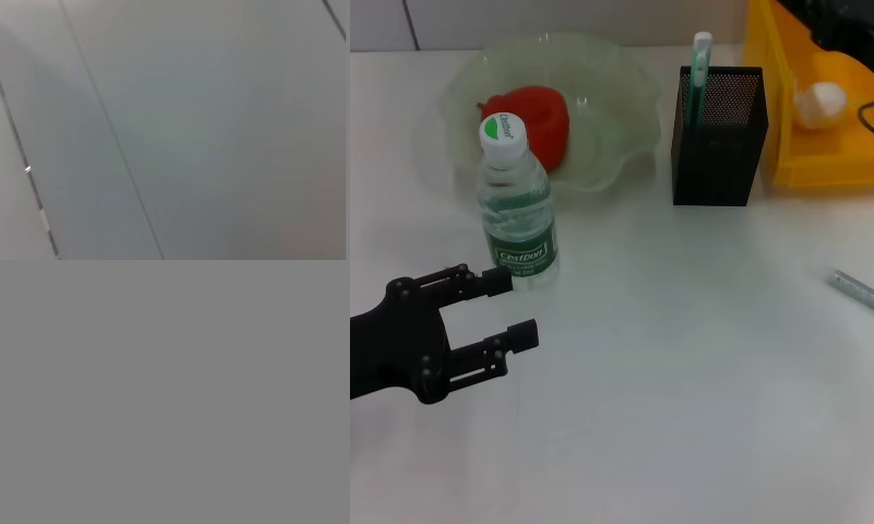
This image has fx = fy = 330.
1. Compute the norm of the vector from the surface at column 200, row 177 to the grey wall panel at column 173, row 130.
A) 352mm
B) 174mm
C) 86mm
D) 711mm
C) 86mm
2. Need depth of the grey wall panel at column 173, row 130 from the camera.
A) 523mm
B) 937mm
A) 523mm
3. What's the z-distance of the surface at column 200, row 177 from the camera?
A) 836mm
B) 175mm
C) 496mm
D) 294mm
C) 496mm
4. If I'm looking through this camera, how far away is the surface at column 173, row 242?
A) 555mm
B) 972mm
A) 555mm
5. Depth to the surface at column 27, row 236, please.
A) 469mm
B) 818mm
B) 818mm
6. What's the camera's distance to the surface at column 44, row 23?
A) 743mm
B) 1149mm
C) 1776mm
A) 743mm
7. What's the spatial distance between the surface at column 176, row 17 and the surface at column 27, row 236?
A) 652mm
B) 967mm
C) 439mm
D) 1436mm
A) 652mm
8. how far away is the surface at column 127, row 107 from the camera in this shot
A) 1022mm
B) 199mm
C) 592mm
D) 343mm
C) 592mm
